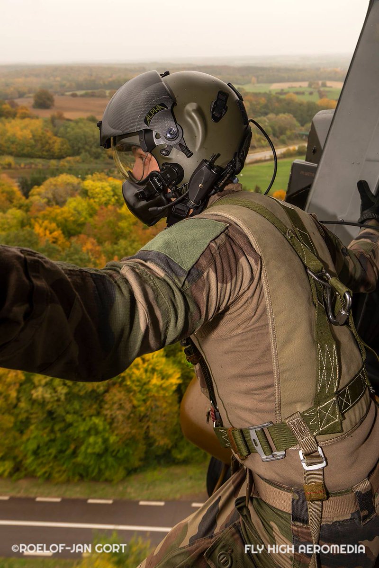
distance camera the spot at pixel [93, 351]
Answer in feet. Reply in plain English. In camera coordinates, the spot at pixel [93, 351] has a depth of 3.4ft.
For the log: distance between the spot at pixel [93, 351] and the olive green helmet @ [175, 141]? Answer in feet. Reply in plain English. The distance separating the spot at pixel [93, 351] and the olive green helmet @ [175, 141] is roughly 1.8ft.
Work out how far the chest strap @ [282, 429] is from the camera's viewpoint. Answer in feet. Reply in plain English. The distance between the lens and the chest strap @ [282, 429] is 4.3ft.
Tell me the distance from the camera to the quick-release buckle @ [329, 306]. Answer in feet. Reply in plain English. The quick-release buckle @ [329, 306] lies at roughly 4.3ft from the camera.
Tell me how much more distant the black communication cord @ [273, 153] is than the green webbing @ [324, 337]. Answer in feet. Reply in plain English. Depth-wise, the black communication cord @ [273, 153] exceeds the green webbing @ [324, 337] by 1.3ft.
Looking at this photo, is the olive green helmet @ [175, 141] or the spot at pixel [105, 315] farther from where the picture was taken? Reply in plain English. Looking at the olive green helmet @ [175, 141] and the spot at pixel [105, 315], the one further back is the olive green helmet @ [175, 141].
